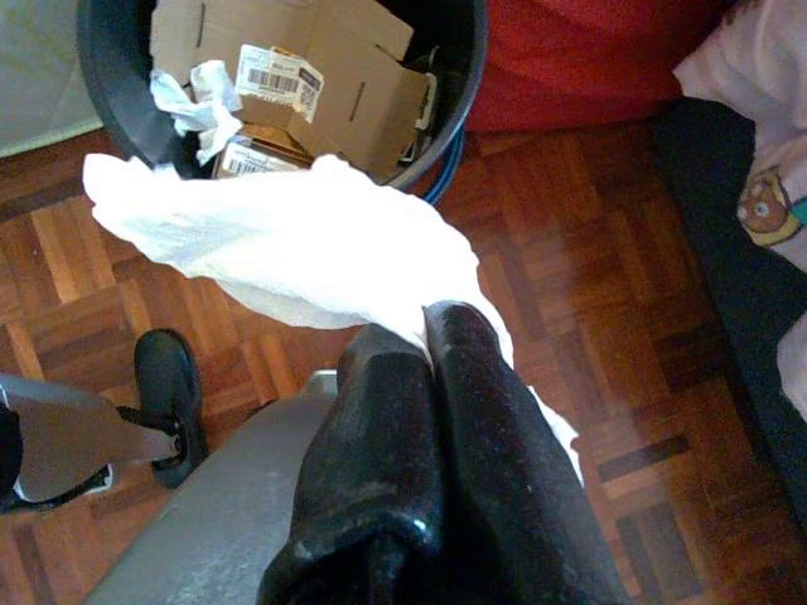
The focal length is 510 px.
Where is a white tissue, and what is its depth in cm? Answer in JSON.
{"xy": [206, 116], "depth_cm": 46.6}
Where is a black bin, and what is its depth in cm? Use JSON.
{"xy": [114, 25], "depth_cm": 39.3}
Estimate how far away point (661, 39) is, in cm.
48.0
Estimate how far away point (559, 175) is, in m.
0.662
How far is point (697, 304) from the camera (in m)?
0.669
